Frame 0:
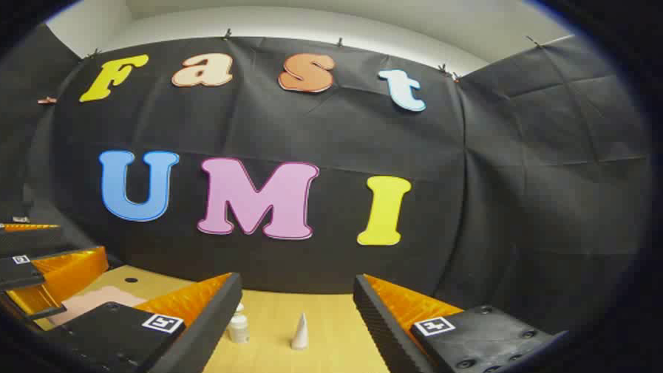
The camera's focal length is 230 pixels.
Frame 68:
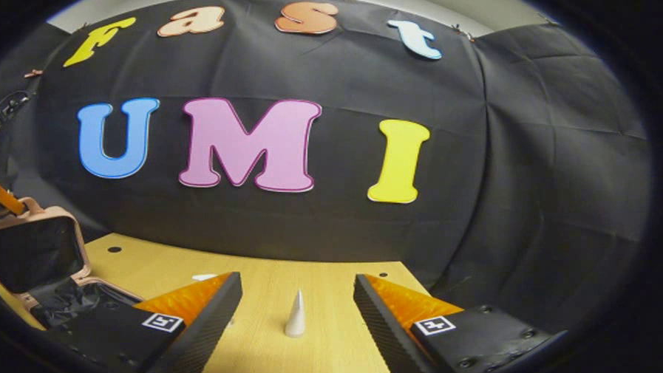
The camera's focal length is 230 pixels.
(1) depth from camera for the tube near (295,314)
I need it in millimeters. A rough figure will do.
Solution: 325 mm
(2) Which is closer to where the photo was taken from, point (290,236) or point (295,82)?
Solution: Point (295,82)
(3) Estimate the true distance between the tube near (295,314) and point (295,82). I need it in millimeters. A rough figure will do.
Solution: 596 mm
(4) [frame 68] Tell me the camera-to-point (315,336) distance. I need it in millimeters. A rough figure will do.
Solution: 358 mm
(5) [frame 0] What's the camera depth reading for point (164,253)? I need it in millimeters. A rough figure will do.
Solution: 586 mm
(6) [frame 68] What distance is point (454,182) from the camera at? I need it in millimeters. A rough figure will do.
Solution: 690 mm
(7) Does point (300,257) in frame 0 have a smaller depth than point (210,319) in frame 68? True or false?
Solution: False
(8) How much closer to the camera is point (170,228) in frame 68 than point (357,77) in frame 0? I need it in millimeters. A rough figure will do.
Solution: 169 mm
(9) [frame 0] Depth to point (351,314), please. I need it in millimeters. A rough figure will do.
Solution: 624 mm
